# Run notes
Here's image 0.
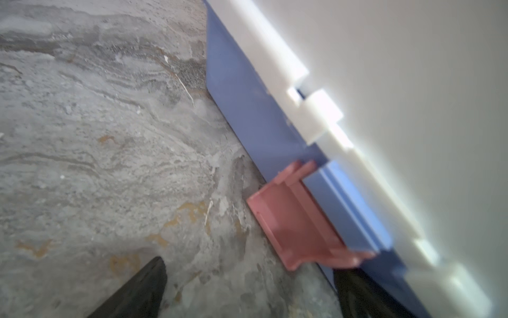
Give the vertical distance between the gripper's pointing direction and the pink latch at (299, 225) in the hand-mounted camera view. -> up by 19 mm
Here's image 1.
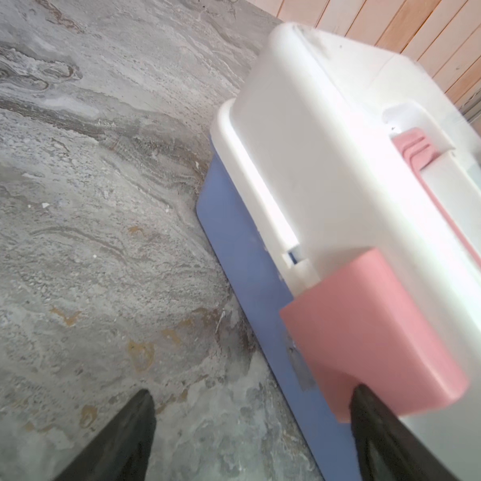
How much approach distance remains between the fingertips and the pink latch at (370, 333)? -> 9 mm
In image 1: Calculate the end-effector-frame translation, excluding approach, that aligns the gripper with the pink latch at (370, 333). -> right by 41 mm, up by 22 mm
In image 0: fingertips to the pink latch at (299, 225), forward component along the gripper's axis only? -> 8 mm
